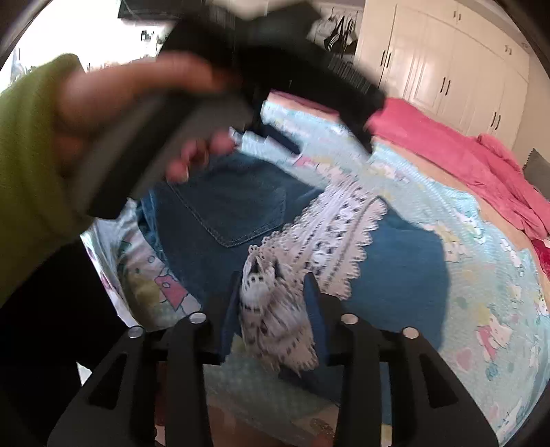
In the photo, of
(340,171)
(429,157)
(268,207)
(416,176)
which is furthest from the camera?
(429,157)

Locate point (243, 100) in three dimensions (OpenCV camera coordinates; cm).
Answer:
(-1.8, -7.6, 11.1)

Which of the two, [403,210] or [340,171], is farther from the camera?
[340,171]

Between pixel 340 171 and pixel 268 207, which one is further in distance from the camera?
pixel 340 171

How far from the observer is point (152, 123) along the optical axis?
0.077 meters

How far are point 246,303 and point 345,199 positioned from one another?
0.148m

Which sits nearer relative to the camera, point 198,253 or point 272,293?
point 272,293

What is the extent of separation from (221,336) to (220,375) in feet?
0.278

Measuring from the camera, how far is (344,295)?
14.6cm

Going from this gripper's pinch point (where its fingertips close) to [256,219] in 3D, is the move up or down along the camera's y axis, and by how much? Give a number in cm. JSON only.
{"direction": "up", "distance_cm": 4.3}

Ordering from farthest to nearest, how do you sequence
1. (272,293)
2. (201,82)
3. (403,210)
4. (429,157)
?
(429,157)
(403,210)
(272,293)
(201,82)

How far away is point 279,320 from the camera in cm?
11.2

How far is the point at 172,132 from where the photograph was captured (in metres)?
0.087

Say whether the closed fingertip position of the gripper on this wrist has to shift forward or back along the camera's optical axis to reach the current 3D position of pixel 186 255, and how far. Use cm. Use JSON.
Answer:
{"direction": "forward", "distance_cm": 2.7}

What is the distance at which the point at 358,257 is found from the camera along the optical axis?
0.170 meters

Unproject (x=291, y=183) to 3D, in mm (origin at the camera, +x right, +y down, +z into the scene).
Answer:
(22, -49, 240)

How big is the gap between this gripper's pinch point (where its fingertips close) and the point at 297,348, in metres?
0.043

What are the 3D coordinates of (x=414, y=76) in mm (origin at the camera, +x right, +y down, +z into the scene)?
(1669, -1770, 1581)

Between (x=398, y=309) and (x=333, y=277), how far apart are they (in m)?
0.064

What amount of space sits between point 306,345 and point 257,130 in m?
0.188

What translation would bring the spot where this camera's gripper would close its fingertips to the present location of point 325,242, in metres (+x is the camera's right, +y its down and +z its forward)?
(0.043, -0.023, 0.043)

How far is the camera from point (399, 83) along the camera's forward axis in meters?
1.747

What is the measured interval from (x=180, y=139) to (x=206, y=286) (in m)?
0.102

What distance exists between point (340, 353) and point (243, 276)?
3.32 inches

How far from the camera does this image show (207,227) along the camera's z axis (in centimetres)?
17.6

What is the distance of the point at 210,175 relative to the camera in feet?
0.709

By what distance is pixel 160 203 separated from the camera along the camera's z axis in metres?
0.174
